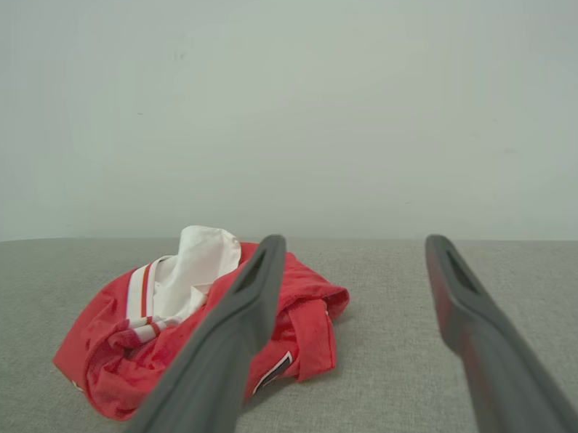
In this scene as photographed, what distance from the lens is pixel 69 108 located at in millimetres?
750

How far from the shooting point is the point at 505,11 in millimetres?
463

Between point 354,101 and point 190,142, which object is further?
point 190,142

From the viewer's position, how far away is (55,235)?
35.73 inches

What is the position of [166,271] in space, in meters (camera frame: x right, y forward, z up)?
(-0.100, 0.312, -0.045)

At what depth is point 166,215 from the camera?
783 millimetres

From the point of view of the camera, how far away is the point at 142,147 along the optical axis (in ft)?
2.41

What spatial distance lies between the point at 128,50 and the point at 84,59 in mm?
94

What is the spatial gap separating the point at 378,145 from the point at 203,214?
377 mm

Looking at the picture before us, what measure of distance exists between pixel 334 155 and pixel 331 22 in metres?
0.21

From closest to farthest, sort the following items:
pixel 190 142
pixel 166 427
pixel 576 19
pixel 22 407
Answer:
pixel 166 427 < pixel 22 407 < pixel 576 19 < pixel 190 142

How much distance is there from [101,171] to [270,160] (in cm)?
36.7

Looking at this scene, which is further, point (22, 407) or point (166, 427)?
point (22, 407)

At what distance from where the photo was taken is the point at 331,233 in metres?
0.68

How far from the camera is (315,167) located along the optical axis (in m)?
0.64

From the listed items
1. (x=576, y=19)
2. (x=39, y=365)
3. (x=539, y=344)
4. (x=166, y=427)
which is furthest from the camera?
(x=576, y=19)

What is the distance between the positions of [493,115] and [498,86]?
45 mm

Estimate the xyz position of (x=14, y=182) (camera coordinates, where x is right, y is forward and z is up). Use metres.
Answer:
(-0.601, 0.875, 0.074)

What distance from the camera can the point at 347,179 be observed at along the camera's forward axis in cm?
63.3

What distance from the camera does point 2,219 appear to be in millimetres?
938

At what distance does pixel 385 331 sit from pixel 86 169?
0.73 metres

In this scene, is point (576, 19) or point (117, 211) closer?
point (576, 19)

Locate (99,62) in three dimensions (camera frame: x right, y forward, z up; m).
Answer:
(-0.333, 0.691, 0.276)
